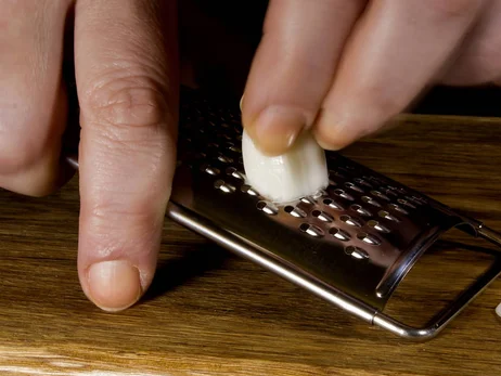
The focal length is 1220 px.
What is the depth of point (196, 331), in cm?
27.0
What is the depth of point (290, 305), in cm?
27.7
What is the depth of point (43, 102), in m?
0.290
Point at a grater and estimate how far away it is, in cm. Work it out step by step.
Pixel: (322, 224)
Edges: (72, 159), (482, 289)
Size in the image = √((482 − 72)² + (289 − 159)²) = 430 px
Real size ≈ 9.9 cm
Distance from the camera = focal length × real size ÷ size in the image = 1220 × 9.9 ÷ 430 = 28.1 cm
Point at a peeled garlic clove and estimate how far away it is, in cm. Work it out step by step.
Pixel: (286, 169)
Edges: (244, 167), (326, 171)
Size in the image = √((326 − 244)² + (171 − 167)²) = 82 px
Real size ≈ 1.9 cm
Distance from the camera = focal length × real size ÷ size in the image = 1220 × 1.9 ÷ 82 = 28.3 cm
